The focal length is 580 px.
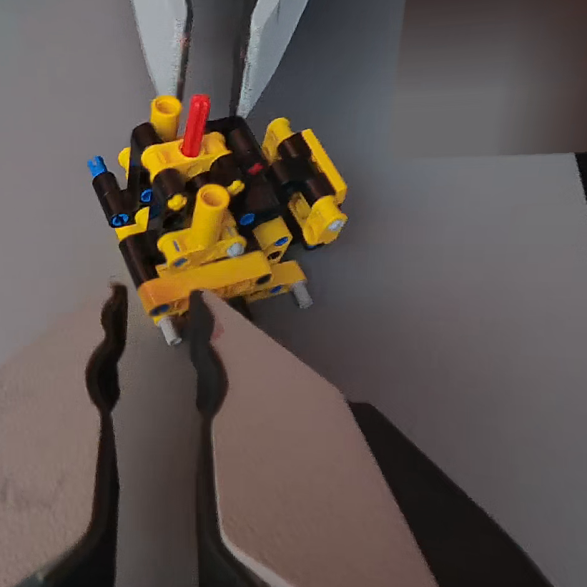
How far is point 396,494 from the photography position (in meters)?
0.082

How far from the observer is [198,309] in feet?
0.395

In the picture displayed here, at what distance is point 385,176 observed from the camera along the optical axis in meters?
0.249

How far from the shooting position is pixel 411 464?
0.288 feet

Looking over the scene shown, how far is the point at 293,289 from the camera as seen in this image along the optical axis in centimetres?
19.1

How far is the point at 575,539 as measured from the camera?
7.59 inches

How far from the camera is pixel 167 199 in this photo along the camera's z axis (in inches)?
5.68

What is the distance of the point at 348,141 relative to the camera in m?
0.253
